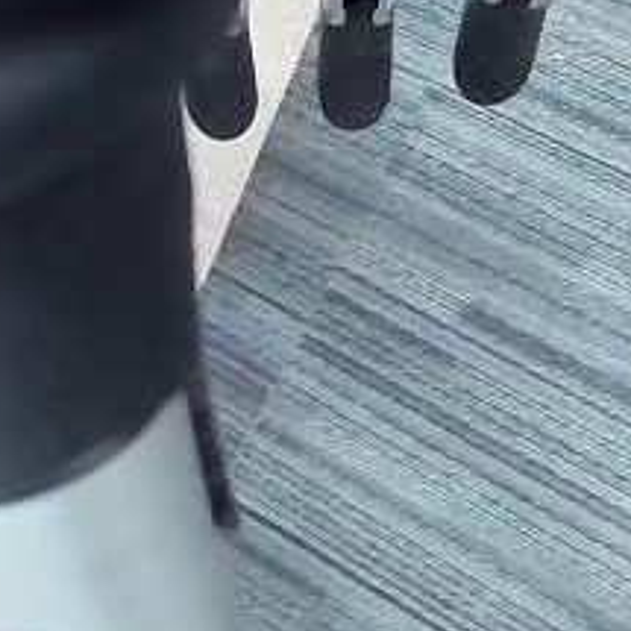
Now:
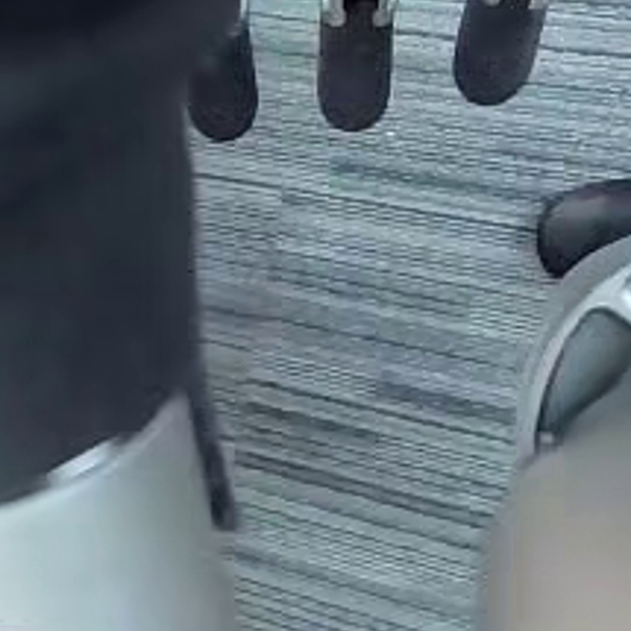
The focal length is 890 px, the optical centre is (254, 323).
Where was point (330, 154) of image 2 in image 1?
hidden
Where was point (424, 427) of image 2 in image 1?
[501, 363]
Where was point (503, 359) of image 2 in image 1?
[605, 319]
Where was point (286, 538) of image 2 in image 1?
[331, 434]
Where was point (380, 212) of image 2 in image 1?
[522, 136]
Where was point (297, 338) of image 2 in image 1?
[399, 241]
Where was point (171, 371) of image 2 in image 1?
on the gripper
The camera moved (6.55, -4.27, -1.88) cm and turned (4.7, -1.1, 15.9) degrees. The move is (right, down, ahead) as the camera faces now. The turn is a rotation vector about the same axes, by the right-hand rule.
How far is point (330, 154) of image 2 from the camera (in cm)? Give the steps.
In image 1: hidden, so can't triangulate
Estimated depth ≈ 60.3 cm
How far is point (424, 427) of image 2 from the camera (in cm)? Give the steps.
In image 1: (501, 363)
Lens distortion: small
With the camera's turn undone = (501, 363) rotated by (-4.7, 1.1, -15.9) degrees = (532, 364)
Shift in x = 532 − 424 = 108 px
Pixels from centre = 532 − 254 = 278 px
Depth = (focal length × move right − pixels from centre × move ahead) / shift = (890 × 6.55 − 278 × (-1.88)) / 108 = (5829.5 − (-522.64)) / 108 = 6352.14 / 108 = 58.8 cm
